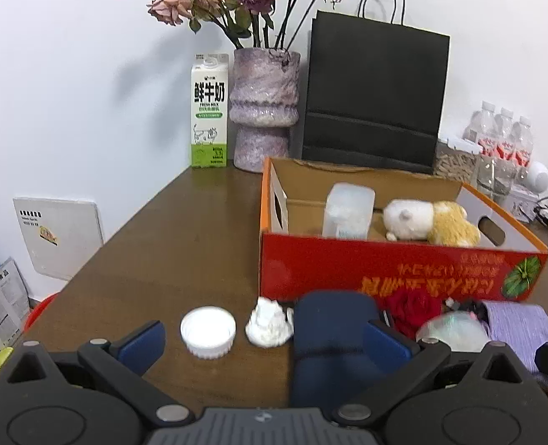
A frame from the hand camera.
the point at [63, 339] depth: 20.3 cm
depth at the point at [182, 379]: 19.2 cm
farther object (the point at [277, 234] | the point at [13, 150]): the point at [13, 150]
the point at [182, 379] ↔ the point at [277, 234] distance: 13.0 cm
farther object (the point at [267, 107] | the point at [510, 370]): the point at [267, 107]
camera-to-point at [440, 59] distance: 45.1 cm
